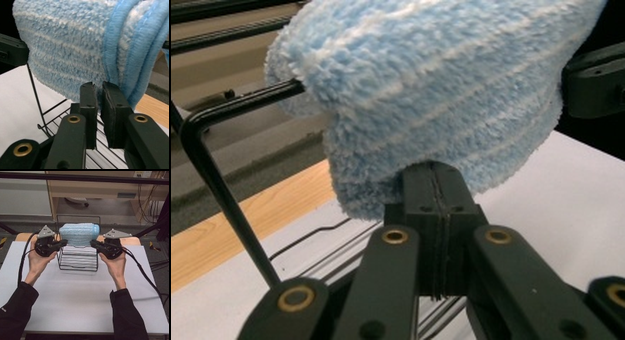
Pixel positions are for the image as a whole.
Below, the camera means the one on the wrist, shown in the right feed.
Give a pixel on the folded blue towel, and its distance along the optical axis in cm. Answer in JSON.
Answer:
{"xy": [429, 91], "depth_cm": 9.6}

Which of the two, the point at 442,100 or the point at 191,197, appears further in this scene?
the point at 191,197

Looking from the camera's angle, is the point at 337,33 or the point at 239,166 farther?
the point at 239,166

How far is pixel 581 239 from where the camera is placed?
362 mm

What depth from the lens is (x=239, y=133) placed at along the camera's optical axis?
5.071 feet

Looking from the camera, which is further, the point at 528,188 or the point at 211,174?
the point at 528,188

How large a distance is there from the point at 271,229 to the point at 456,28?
368 mm

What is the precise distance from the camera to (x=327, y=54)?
86 mm

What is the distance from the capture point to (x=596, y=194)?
42.1 centimetres

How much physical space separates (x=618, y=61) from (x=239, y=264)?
0.369 meters

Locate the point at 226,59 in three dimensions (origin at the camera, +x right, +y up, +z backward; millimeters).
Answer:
(-662, 432, -1183)

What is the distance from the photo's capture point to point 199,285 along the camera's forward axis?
314mm

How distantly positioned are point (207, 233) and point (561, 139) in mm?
552

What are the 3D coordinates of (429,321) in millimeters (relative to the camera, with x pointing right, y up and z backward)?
(30, -143, -290)

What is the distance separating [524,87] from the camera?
4.59 inches

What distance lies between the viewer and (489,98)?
0.362 ft

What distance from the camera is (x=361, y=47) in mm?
88

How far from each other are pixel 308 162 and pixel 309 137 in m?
0.183
